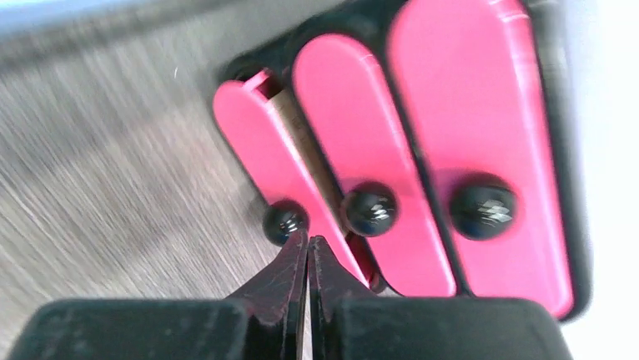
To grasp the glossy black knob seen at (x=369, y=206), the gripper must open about 2.9 centimetres.
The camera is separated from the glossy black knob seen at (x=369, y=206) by 18.6 centimetres.
